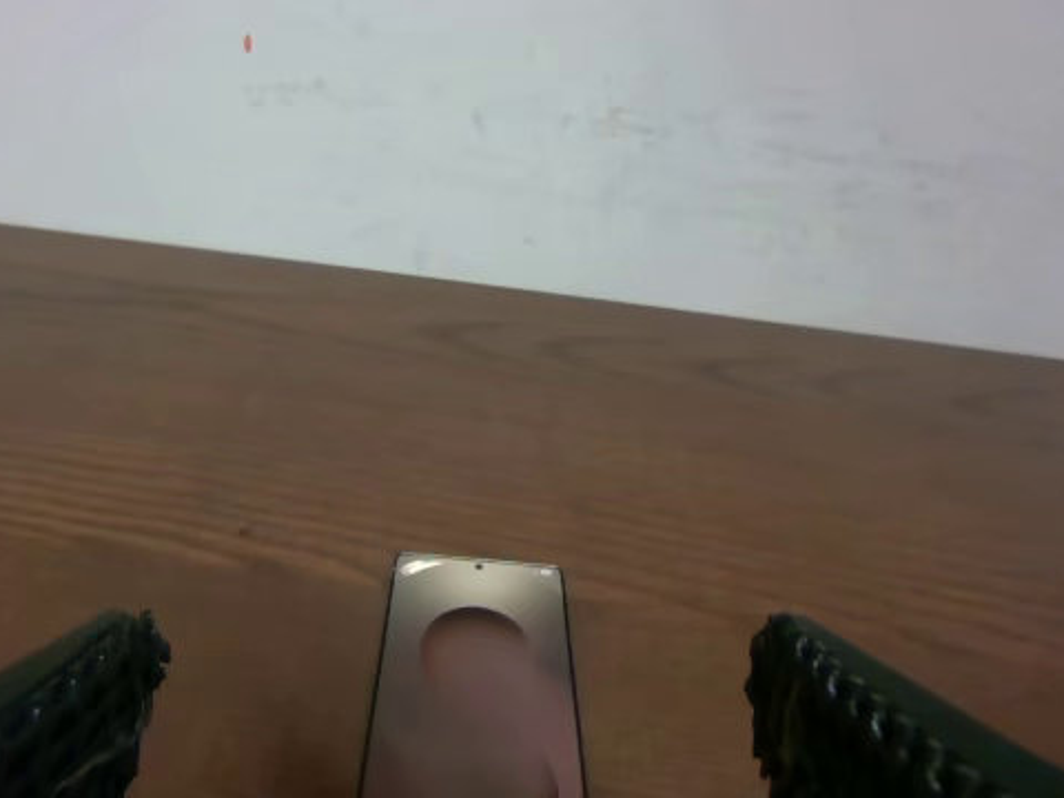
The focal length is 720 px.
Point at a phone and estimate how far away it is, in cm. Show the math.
Position in the image: (475, 719)
Opposite edges: (377, 676), (573, 676)
Size in the image = 573 - 377 = 196 px
Actual size ≈ 7.7 cm
Depth = focal length * actual size / size in the image = 720 * 7.7 / 196 = 28.3 cm
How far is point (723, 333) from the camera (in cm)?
58.6
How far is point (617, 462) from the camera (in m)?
0.419
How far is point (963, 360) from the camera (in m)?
0.598
